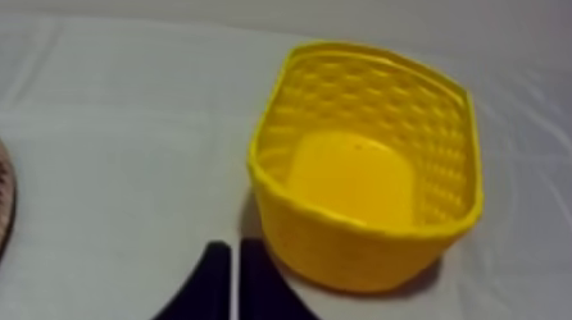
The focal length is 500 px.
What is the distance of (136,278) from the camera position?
1.235 feet

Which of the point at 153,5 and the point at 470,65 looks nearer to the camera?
the point at 153,5

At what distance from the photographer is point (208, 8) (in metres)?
0.632

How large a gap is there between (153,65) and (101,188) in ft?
0.642

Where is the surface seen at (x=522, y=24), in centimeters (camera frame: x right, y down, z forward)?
(35.6, -19.8, 66.5)

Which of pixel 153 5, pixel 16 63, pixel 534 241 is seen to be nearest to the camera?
pixel 534 241

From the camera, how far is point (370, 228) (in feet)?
1.040

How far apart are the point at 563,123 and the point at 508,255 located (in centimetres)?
28.3

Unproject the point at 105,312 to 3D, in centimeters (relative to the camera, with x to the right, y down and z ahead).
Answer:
(-13.6, 11.9, 35.1)

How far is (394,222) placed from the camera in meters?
0.458

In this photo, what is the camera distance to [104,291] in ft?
1.193

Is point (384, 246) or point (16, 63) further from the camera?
point (16, 63)

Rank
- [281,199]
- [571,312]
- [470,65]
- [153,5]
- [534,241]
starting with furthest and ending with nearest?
[470,65]
[153,5]
[534,241]
[571,312]
[281,199]

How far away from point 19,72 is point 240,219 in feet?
1.083

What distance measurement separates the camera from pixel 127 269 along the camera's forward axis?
38.1 centimetres

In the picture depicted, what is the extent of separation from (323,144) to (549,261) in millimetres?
269

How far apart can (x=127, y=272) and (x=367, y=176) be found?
9.76 inches

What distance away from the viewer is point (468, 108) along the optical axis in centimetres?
43.0

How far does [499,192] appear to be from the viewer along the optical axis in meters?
0.509

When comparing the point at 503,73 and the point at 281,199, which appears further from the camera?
the point at 503,73

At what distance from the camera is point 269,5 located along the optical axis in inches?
25.08

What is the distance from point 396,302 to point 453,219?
0.274ft

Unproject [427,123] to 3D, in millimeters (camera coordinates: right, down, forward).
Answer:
(141, -36, 483)
